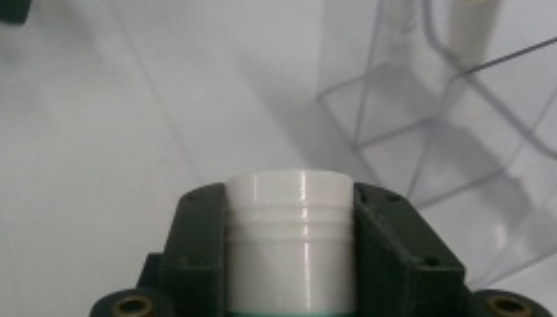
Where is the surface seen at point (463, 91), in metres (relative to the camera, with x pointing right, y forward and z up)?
(0.055, 0.157, 0.020)

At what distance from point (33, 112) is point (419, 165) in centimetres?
20.1

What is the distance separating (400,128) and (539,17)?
0.17m

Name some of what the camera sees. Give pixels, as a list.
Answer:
- clear plastic organizer [495,72]

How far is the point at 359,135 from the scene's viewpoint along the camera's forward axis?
23.8cm

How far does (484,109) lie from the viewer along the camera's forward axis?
15.1 cm

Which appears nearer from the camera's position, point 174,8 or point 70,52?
point 70,52

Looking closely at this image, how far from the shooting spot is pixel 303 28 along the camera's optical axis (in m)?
0.31

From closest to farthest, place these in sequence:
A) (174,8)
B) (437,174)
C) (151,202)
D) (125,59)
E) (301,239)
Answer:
(301,239), (437,174), (151,202), (125,59), (174,8)

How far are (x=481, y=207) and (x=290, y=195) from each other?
4.46 inches

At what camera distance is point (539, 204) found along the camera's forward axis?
0.493ft

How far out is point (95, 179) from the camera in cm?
23.9

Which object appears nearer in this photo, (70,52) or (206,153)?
(206,153)

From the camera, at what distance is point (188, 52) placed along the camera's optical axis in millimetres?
296

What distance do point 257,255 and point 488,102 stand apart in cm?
10.2

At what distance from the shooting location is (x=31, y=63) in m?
0.29

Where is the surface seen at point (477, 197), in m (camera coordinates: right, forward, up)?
(0.065, 0.169, -0.013)

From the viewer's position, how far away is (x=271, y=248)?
0.244 ft
